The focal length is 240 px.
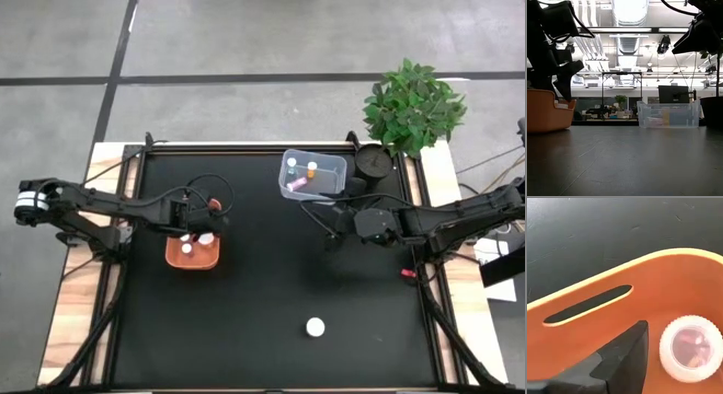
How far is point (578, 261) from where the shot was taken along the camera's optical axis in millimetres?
217

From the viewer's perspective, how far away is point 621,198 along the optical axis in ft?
0.746

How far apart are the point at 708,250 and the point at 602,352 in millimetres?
155

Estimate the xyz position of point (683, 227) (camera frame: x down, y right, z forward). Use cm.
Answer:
(-6.2, 5.2, 20.8)

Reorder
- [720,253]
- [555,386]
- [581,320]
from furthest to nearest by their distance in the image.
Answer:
1. [720,253]
2. [581,320]
3. [555,386]

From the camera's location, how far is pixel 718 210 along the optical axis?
0.676ft

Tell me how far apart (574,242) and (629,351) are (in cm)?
16.7

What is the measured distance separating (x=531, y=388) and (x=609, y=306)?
115mm

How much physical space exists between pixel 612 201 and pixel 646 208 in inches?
1.28

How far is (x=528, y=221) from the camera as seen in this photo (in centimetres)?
23.7

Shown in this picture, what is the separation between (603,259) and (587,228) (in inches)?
1.35

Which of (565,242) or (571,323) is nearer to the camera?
(571,323)

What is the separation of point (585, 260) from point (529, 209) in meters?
0.077

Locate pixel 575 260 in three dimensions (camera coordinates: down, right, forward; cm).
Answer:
(-3.0, -4.1, 21.8)

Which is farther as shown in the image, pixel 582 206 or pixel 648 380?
pixel 582 206

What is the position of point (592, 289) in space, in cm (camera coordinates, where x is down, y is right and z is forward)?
(-0.3, -1.6, 13.5)

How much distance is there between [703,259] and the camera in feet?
0.400

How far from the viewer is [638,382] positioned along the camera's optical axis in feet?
0.285

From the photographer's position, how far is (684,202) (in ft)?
0.705

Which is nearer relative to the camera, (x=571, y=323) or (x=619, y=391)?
(x=619, y=391)

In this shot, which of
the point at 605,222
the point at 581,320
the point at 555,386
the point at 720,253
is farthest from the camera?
the point at 605,222

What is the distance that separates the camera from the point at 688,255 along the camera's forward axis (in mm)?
125

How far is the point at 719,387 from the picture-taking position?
16.2 cm
